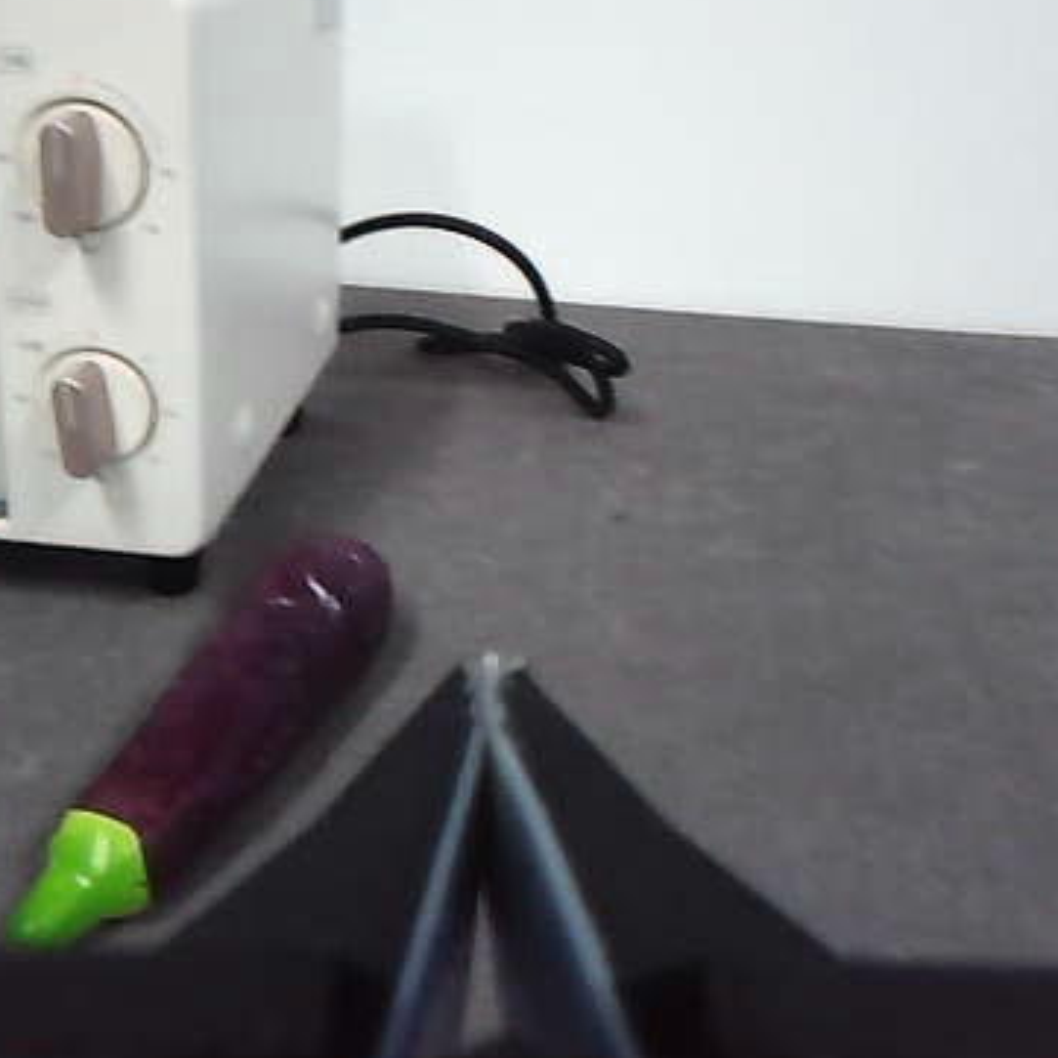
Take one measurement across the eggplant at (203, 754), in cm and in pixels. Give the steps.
Physical size ~ 3.5 cm
Edge pixels: (152, 709), (253, 798)
Apparent size = sqrt((253 - 152)**2 + (798 - 709)**2) = 135 px
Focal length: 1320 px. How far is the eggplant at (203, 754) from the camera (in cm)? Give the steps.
Distance = focal length * physical size / apparent size = 1320 * 3.5 / 135 = 34.2 cm
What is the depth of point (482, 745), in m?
0.110
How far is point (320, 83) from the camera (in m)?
0.531
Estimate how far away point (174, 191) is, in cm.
38.2
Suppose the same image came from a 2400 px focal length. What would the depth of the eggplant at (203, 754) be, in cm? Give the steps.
Distance = focal length * physical size / apparent size = 2400 * 3.5 / 135 = 62.2 cm
